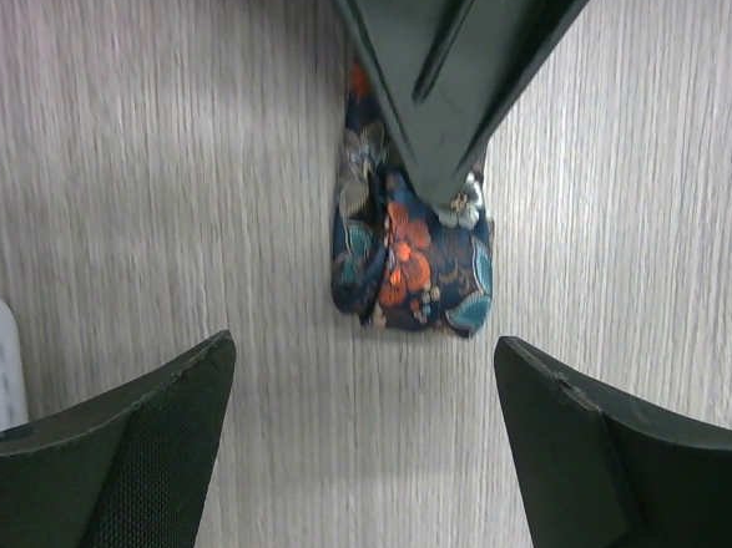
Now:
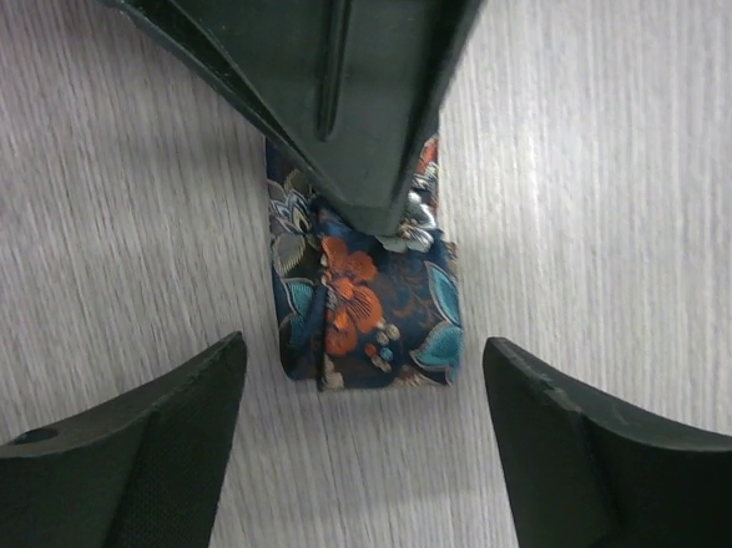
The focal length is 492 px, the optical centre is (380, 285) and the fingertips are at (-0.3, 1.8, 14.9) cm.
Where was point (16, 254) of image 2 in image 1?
[98, 143]
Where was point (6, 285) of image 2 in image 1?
[83, 171]
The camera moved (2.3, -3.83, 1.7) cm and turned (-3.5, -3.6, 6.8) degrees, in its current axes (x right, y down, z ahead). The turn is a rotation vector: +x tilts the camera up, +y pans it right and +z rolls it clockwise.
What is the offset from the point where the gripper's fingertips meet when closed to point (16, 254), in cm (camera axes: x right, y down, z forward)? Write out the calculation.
In image 1: (98, 143)
Lens distortion: small
Without the rotation = (98, 143) rotated by (3.5, 3.6, -6.8) degrees = (117, 148)
Disparity in y = 148 - 254 = -106 px
Pixels from centre = 148 - 285 = -137 px
Depth = (focal length × move down - pixels from centre × move ahead) / disparity = (492 × (-3.83) - (-137) × 1.7) / (-106) = (-1884.36 - (-232.9)) / (-106) = -1651.46 / (-106) = 15.6 cm
Right of the camera ≈ -11.7 cm
Down from the camera ≈ -1.0 cm
Offset = (right, down, depth) - fingertips = (-11.7, -1.0, 15.6) - (-0.3, 1.8, 14.9) = (-11.4, -2.8, 0.7) cm
If I closed now, would that point be between the fingertips? no
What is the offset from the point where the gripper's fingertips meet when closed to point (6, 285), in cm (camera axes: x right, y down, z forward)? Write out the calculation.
In image 1: (83, 171)
Lens distortion: small
Without the rotation = (83, 171) rotated by (3.5, 3.6, -6.8) degrees = (107, 177)
Disparity in y = 177 - 285 = -108 px
Pixels from centre = 177 - 285 = -108 px
Depth = (focal length × move down - pixels from centre × move ahead) / disparity = (492 × (-3.83) - (-108) × 1.7) / (-108) = (-1884.36 - (-183.6)) / (-108) = -1700.76 / (-108) = 15.7 cm
Right of the camera ≈ -12.1 cm
Down from the camera ≈ 0.0 cm
Offset = (right, down, depth) - fingertips = (-12.1, 0.0, 15.7) - (-0.3, 1.8, 14.9) = (-11.8, -1.8, 0.8) cm
If I closed now, would that point be between the fingertips? no
